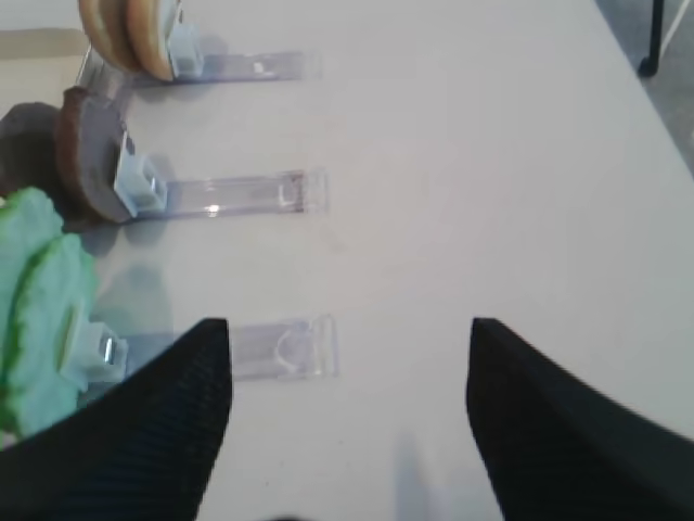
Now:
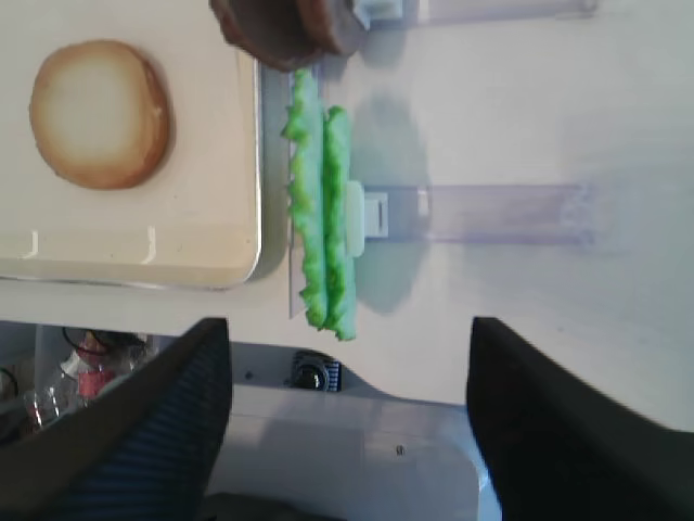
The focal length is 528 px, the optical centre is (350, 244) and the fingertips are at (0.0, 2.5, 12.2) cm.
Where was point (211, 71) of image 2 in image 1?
out of view
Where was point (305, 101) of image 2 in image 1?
[30, 199]
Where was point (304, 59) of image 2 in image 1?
[70, 224]
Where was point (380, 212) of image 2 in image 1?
[112, 349]
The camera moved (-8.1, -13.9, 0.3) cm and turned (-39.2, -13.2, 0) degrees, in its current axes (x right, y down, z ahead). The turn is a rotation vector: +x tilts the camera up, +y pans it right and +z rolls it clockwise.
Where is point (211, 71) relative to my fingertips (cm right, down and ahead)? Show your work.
Match in image 1: out of view, so can't triangulate
Depth by eye ≈ 33.4 cm
Right of the camera = (x − centre x) × depth ÷ focal length = (211 − 350) × 33.4 ÷ 528 = -8.8 cm
Down from the camera = (y − centre y) × depth ÷ focal length = (71 − 244) × 33.4 ÷ 528 = -10.9 cm
Offset = (right, down, depth) − fingertips = (-8.8, -10.9, 33.4) − (0.0, 2.5, 12.2) = (-8.8, -13.4, 21.2) cm
Between the fingers? no
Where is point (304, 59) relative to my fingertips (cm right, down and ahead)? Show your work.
Match in image 1: (70, 224)
Lens distortion: small
With the camera's turn undone = (70, 224) rotated by (39.2, 13.2, 0) degrees = (156, -194)
Parallax in y = -194 − 59 = -253 px
Pixels from centre = -194 − 244 = -438 px
Depth = (focal length × move down − pixels from centre × move ahead) ÷ parallax = (528 × (-13.9) − (-438) × 0.3) ÷ (-253) = (-7339.2 − (-131.4)) ÷ (-253) = -7207.8 ÷ (-253) = 28.5 cm
Right of the camera = (x − centre x) × depth ÷ focal length = (304 − 350) × 28.5 ÷ 528 = -2.5 cm
Down from the camera = (y − centre y) × depth ÷ focal length = (59 − 244) × 28.5 ÷ 528 = -10.0 cm
Offset = (right, down, depth) − fingertips = (-2.5, -10.0, 28.5) − (0.0, 2.5, 12.2) = (-2.5, -12.5, 16.3) cm
Between the fingers? no
